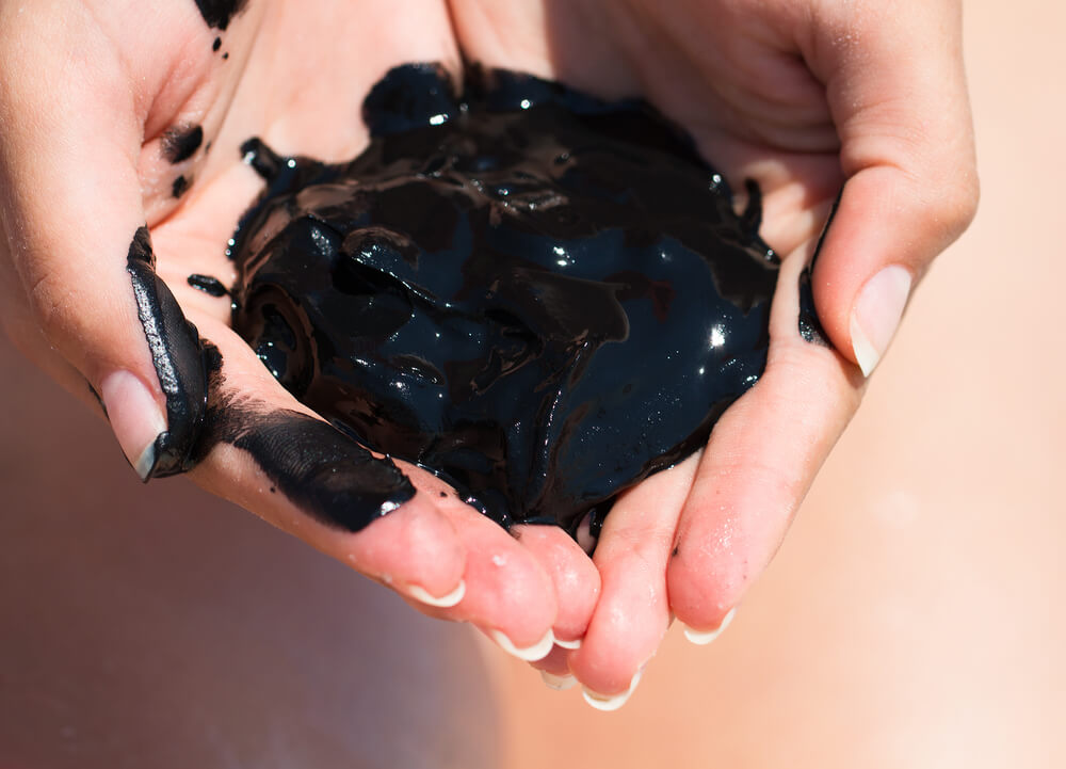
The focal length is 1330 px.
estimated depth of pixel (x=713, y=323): 18.0cm
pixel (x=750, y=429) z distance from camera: 17.1cm
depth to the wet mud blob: 17.5cm
